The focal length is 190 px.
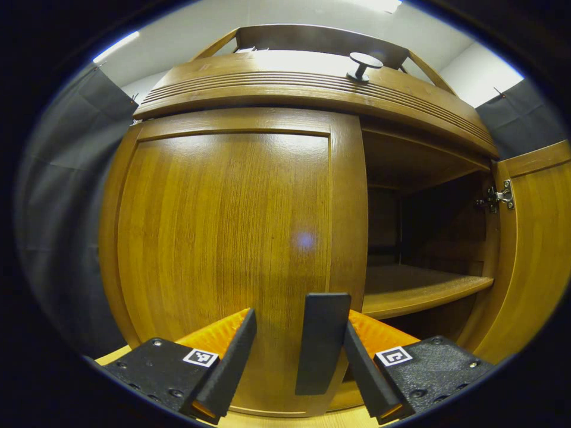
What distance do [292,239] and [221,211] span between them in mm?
65

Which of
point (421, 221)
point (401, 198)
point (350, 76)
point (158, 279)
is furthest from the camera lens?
point (401, 198)

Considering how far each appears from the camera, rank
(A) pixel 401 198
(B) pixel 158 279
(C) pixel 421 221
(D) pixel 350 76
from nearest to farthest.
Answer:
(B) pixel 158 279 → (D) pixel 350 76 → (C) pixel 421 221 → (A) pixel 401 198

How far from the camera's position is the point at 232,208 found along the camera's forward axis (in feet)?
0.503

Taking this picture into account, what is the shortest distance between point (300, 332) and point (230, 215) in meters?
0.132

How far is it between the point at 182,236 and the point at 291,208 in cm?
9.9

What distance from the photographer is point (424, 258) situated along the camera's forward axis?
0.372 meters

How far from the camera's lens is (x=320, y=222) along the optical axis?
6.06 inches

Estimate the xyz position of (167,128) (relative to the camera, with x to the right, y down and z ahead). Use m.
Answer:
(-0.130, -0.106, 0.158)

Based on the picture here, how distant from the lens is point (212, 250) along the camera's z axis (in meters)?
0.148

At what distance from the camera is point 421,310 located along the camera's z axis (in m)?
0.146

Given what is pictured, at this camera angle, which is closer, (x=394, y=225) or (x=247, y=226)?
(x=247, y=226)

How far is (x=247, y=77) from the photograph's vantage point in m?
0.164

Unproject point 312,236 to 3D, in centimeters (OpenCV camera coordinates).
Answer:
(2.2, 2.1, 15.3)

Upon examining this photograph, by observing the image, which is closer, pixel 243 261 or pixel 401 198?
pixel 243 261

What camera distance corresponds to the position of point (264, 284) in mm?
146

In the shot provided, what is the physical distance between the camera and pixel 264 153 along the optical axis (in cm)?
15.9

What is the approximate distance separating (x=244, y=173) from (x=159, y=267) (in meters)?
0.126

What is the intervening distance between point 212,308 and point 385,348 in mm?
141

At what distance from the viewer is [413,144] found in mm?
182

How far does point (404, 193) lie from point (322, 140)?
17.18 inches

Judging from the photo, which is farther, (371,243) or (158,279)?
(371,243)

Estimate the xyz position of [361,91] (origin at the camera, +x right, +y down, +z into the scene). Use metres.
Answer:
(0.084, -0.159, 0.161)
